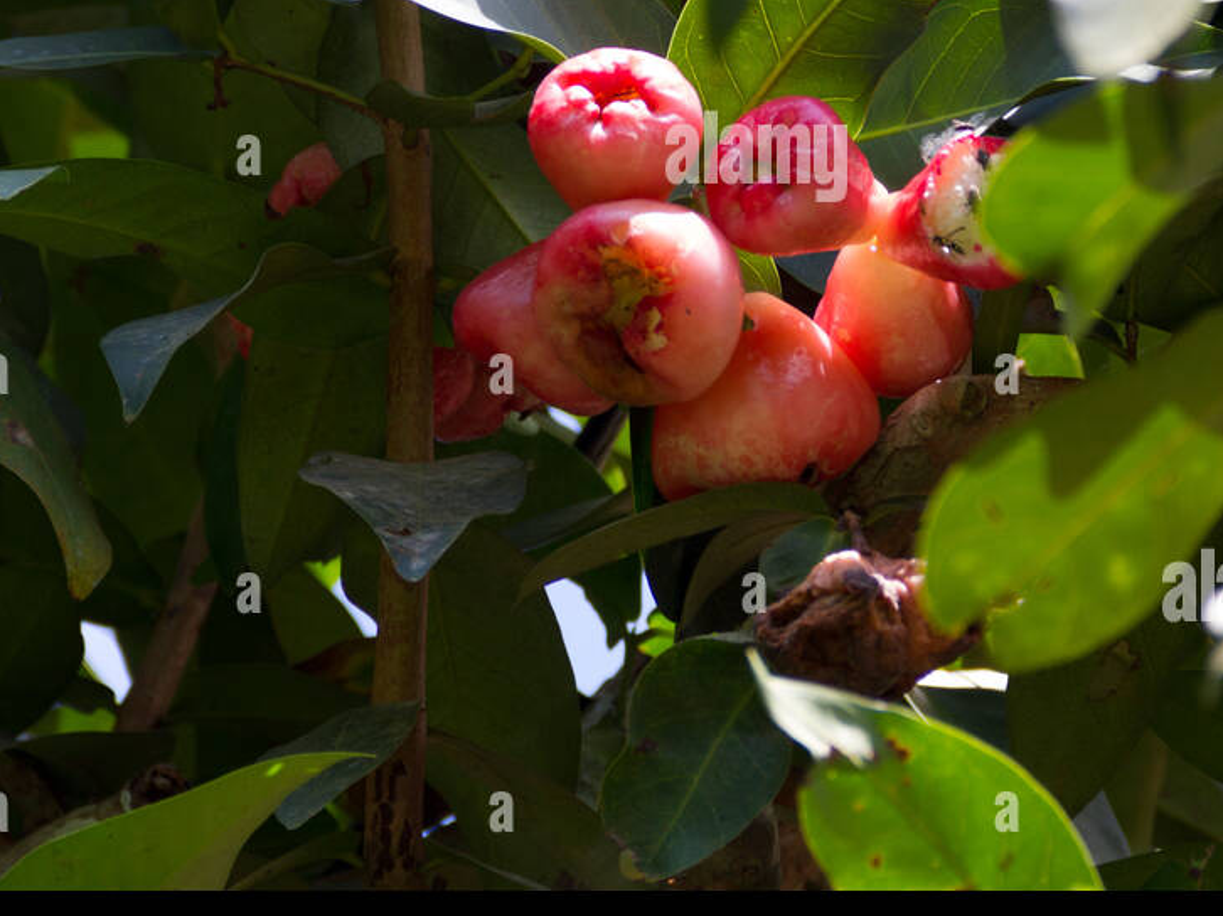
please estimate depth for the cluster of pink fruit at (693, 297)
68.6 cm
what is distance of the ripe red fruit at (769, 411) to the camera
70.7 cm
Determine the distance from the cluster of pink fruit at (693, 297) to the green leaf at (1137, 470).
17.2 cm
